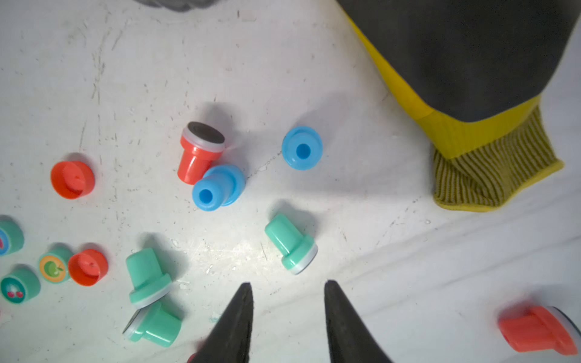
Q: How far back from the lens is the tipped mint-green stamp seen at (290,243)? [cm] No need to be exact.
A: 14
